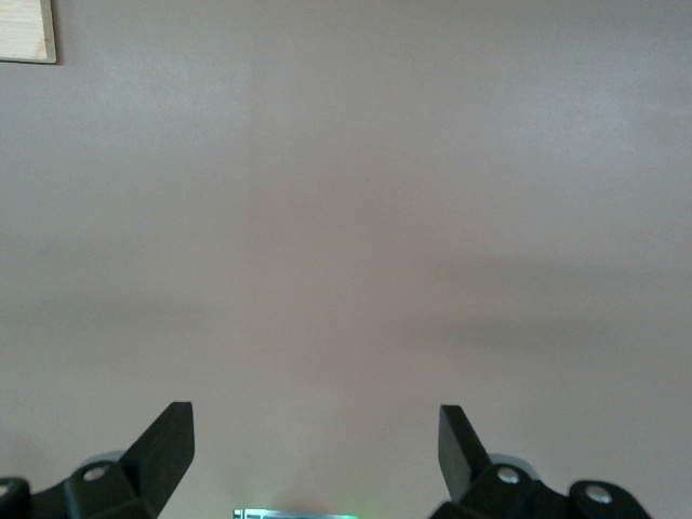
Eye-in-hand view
Question: Which is the far one, the spot at (260, 438) or the spot at (115, 16)? Tell me briefly.
Answer: The spot at (260, 438), I'd say.

